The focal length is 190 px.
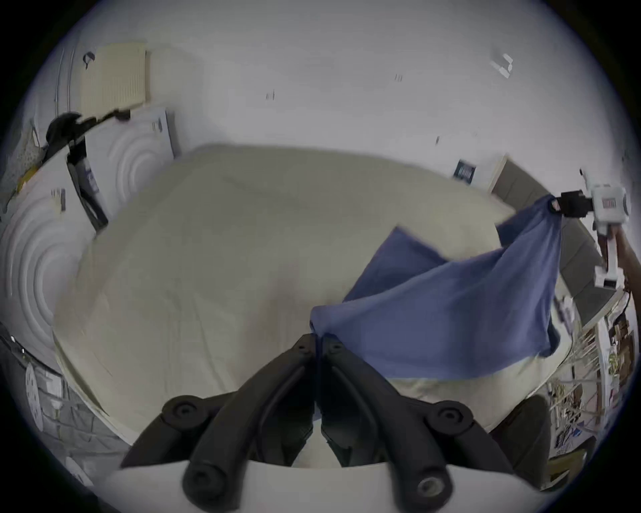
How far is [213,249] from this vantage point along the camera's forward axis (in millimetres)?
339

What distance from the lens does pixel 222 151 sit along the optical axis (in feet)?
2.45

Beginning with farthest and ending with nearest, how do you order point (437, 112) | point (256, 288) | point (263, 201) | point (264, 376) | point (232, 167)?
point (437, 112)
point (232, 167)
point (263, 201)
point (256, 288)
point (264, 376)

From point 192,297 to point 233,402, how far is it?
288 millimetres

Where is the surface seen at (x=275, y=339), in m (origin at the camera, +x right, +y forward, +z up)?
(-0.065, 0.247, -0.117)

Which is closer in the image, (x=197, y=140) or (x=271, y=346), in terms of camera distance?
(x=271, y=346)

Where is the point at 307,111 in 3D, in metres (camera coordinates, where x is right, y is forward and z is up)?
(-0.067, 0.788, 0.751)

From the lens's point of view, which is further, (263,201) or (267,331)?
(263,201)

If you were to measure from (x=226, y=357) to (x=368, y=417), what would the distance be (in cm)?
24.2

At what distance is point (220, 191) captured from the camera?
0.48 meters

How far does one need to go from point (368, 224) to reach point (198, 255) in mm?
381

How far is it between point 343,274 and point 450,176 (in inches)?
47.54

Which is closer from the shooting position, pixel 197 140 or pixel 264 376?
pixel 264 376

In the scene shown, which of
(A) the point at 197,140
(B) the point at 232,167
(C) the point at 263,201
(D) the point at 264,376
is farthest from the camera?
(A) the point at 197,140

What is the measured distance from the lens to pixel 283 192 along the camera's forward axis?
0.50 meters

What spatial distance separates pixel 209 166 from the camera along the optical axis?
0.60m

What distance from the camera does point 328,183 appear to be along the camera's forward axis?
0.56 meters

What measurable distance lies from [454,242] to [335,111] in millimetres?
843

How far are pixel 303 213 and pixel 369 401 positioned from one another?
41.9cm

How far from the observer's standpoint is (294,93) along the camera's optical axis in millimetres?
712

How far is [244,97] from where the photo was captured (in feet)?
2.31

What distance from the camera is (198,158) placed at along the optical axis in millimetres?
666

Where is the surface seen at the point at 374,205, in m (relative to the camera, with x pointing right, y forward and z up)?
(0.149, 0.505, 0.145)
